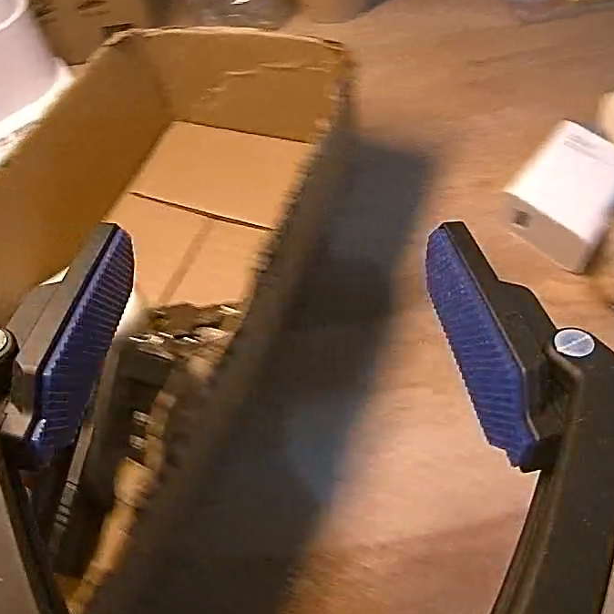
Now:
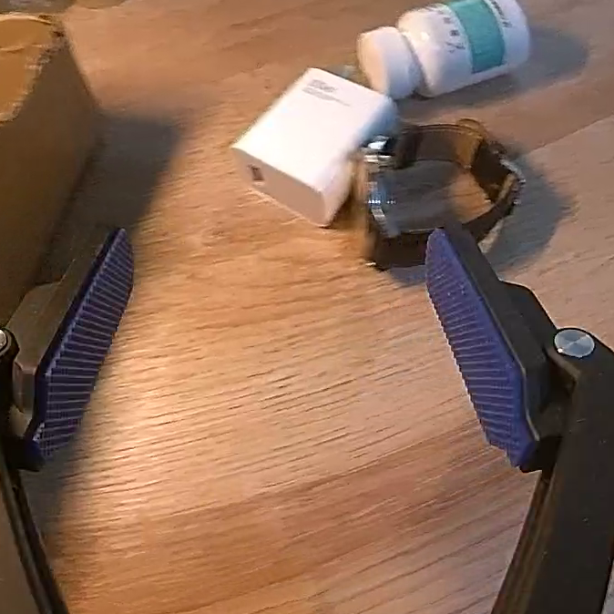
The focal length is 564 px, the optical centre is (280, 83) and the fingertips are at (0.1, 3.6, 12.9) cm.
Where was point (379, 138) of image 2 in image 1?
out of view
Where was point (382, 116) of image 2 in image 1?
out of view
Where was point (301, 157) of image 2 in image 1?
[572, 208]
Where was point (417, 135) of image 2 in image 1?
out of view
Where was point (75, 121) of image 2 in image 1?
[346, 149]
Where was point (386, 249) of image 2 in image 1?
out of view
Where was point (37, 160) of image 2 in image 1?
[323, 190]
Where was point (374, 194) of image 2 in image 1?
out of view
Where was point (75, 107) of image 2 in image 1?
[349, 135]
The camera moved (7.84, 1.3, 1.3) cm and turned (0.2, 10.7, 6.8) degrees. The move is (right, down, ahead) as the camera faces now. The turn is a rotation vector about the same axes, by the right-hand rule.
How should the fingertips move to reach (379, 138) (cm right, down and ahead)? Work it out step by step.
In image 1: out of view, so can't triangulate
Estimated depth ≈ 22.0 cm
Right of the camera = (x - centre x) · depth / focal length = (379 - 280) · 22.0 / 564 = 3.9 cm
Down from the camera = (y - centre y) · depth / focal length = (138 - 83) · 22.0 / 564 = 2.1 cm
Offset = (right, down, depth) - fingertips = (3.9, 2.1, 22.0) - (0.1, 3.6, 12.9) = (3.8, -1.5, 9.1) cm
If I closed now, would that point be between the fingertips? no
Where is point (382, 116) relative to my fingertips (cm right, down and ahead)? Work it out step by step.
In image 1: out of view, so can't triangulate
Estimated depth ≈ 23.4 cm
Right of the camera = (x - centre x) · depth / focal length = (382 - 280) · 23.4 / 564 = 4.2 cm
Down from the camera = (y - centre y) · depth / focal length = (116 - 83) · 23.4 / 564 = 1.4 cm
Offset = (right, down, depth) - fingertips = (4.2, 1.4, 23.4) - (0.1, 3.6, 12.9) = (4.1, -2.2, 10.5) cm
If I closed now, would that point be between the fingertips? no
